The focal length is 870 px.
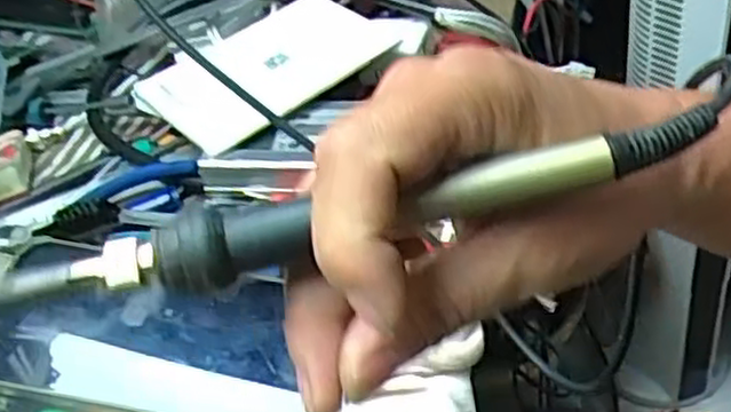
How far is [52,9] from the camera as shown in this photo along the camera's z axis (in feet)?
2.048

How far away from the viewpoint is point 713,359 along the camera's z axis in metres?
1.077

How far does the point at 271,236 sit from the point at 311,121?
289 mm

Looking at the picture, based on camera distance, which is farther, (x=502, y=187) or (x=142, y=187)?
(x=142, y=187)

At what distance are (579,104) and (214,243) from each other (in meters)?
0.104

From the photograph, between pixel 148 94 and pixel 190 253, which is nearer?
pixel 190 253

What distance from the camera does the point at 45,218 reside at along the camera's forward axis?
504 mm

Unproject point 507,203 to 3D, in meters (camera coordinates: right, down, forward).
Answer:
(0.037, -0.001, 0.223)

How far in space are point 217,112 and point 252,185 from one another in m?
0.058

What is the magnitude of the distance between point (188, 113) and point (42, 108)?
124 mm

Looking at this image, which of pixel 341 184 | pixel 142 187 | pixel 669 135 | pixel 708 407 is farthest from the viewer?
pixel 708 407

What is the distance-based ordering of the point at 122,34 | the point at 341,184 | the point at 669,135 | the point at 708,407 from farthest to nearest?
the point at 708,407 > the point at 122,34 > the point at 669,135 > the point at 341,184

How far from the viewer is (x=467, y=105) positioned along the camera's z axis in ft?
0.697

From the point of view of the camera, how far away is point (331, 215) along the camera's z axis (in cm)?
19.9

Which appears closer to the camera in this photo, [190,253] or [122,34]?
[190,253]

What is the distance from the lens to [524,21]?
2.058 feet

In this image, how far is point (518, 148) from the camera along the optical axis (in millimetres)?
223

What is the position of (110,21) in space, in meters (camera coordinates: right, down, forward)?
(-0.170, -0.123, 0.598)

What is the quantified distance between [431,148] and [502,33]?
394 millimetres

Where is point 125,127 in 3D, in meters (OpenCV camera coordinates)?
(-0.157, -0.051, 0.583)

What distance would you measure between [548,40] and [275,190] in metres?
0.339

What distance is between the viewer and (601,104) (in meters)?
0.242

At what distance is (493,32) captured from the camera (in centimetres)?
57.6
